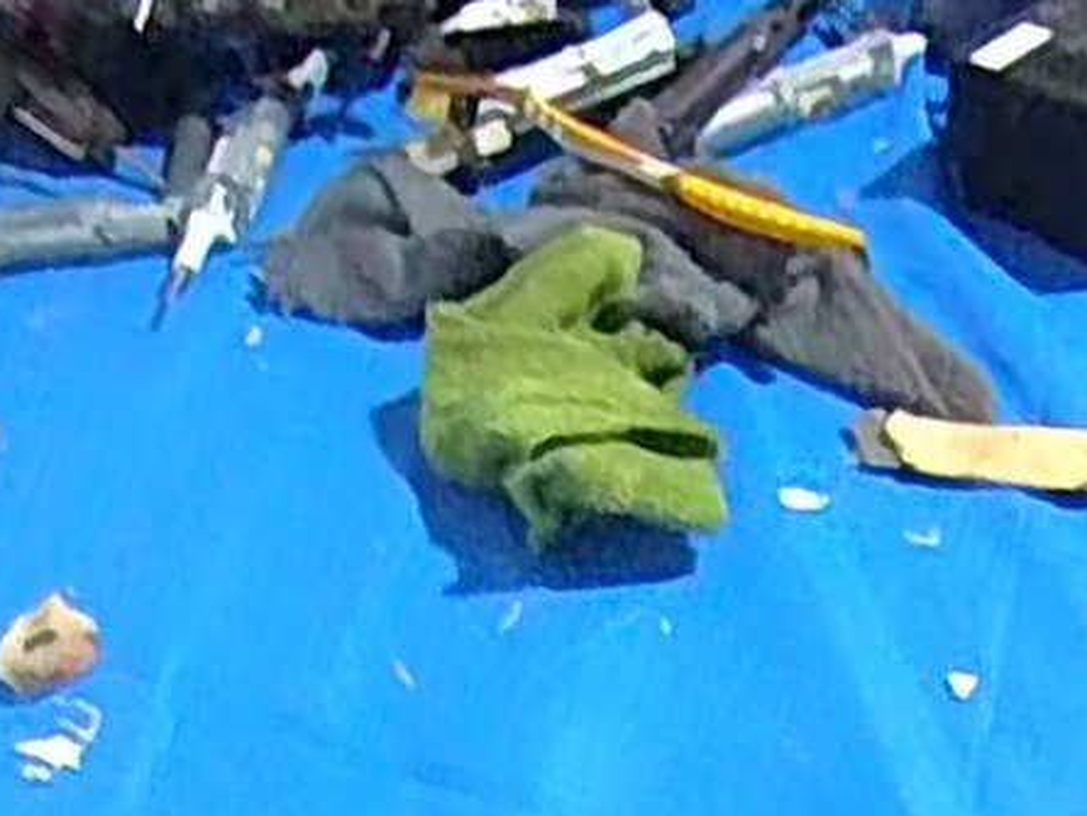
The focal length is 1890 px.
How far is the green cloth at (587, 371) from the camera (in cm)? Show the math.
Endpoints: (573, 228), (573, 531)
Actual size ≈ 8.0 cm
Size in the image = 531 - 228 = 303 px
Distance from the camera = focal length × actual size / size in the image = 1890 × 8.0 / 303 = 49.9 cm
